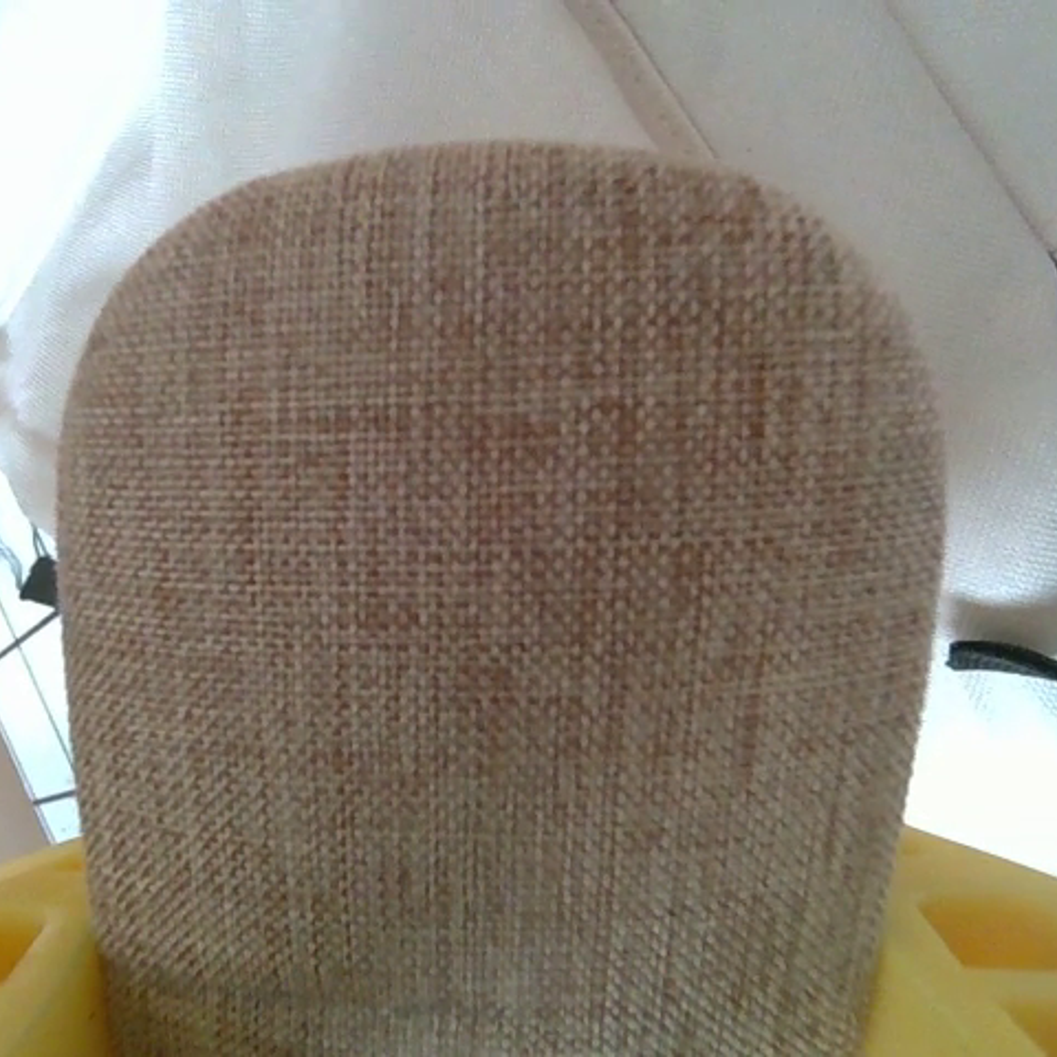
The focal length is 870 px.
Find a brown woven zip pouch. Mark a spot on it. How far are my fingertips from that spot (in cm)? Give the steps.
Where the fingertips would meet: pixel (474, 858), depth: about 9.3 cm
Brown woven zip pouch: pixel (503, 595), depth: about 5.5 cm
Ahead = object depth - fingertip depth = 5.5 - 9.3 = -3.8 cm
Right of the fingertips: about 0.1 cm
Down from the fingertips: about -3.1 cm
Distance = sqrt(ahead^2 + right^2 + down^2) = sqrt((-3.8)^2 + 0.1^2 + (-3.1)^2) = 4.9 cm
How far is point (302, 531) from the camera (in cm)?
5.5
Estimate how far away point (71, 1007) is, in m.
0.064
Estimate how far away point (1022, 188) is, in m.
0.146
